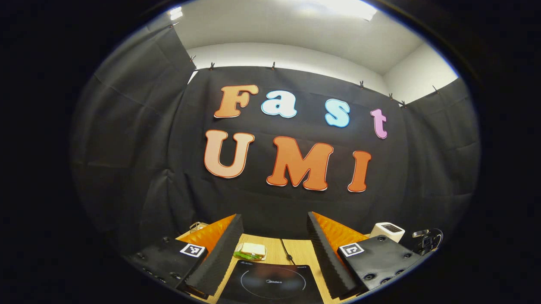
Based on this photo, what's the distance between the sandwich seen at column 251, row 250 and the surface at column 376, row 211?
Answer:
Roughly 0.776 metres in a straight line.
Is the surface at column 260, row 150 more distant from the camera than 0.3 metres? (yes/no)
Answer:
yes
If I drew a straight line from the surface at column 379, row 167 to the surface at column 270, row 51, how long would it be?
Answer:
About 2.718 metres.
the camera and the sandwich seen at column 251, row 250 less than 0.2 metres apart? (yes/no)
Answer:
no
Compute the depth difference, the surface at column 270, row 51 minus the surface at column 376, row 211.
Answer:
I'd say 1.359 metres.
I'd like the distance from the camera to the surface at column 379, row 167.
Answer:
I'd estimate 0.685 metres.
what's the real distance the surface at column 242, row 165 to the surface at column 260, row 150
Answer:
Best guess: 0.146 metres.
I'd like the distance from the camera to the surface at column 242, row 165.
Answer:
It's 0.775 metres away.
